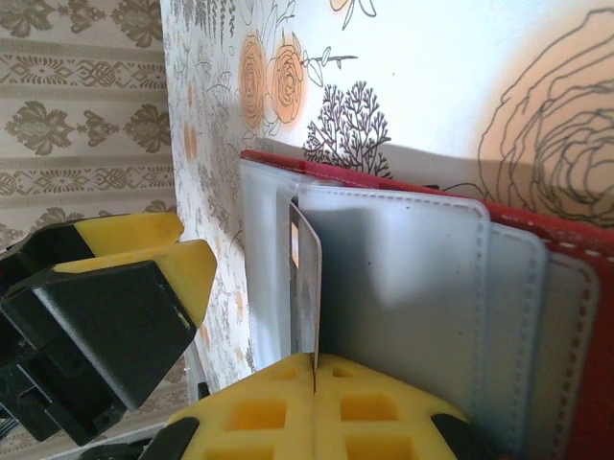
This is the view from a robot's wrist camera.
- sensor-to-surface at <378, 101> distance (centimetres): 8.5
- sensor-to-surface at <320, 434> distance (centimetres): 5.9
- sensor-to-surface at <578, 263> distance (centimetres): 4.7
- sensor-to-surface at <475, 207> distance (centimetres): 5.9
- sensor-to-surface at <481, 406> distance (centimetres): 6.3
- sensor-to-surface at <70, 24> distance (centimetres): 46.2
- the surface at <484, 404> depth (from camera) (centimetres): 6.3
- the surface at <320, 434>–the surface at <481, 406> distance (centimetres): 2.8
